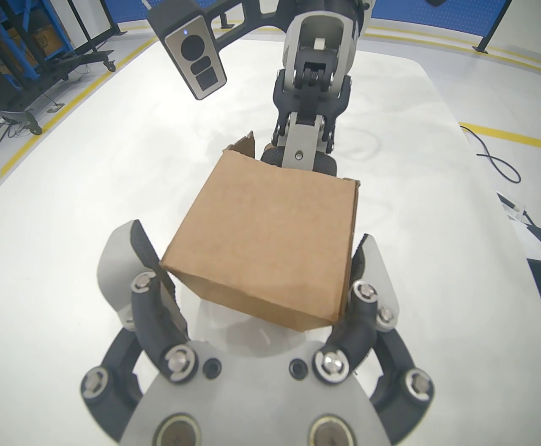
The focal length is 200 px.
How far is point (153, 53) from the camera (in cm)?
41.0
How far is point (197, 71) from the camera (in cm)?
15.4
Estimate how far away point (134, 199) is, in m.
0.208
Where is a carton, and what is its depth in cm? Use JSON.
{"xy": [270, 237], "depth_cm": 9.6}
